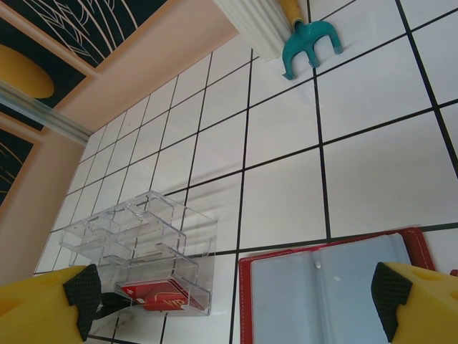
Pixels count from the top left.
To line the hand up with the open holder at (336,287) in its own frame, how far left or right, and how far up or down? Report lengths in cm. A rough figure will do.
right by 8 centimeters, down by 10 centimeters
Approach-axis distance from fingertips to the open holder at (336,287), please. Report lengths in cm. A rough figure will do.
9 centimeters
